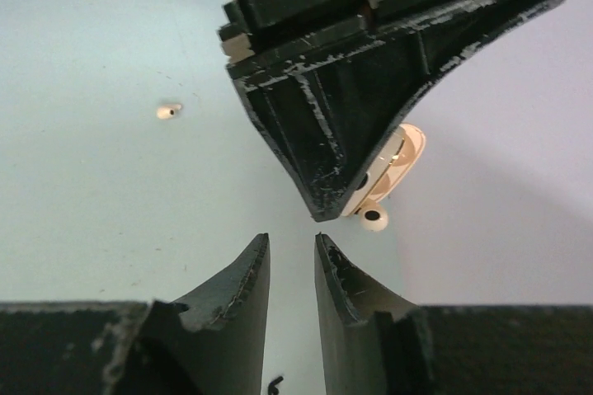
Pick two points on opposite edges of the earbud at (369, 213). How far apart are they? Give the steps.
Real size ≈ 1.6 cm
Edge pixels: (362, 206), (384, 228)
Size in the image = sqrt((384 - 362)^2 + (228 - 206)^2) = 31 px
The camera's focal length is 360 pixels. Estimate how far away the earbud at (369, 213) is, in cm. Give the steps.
Depth = focal length * real size / size in the image = 360 * 1.6 / 31 = 18.6 cm
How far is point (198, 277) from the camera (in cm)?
39.4
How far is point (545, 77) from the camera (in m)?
0.526
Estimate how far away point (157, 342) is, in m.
0.034
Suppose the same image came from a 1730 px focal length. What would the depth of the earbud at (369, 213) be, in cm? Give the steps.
Depth = focal length * real size / size in the image = 1730 * 1.6 / 31 = 89.3 cm
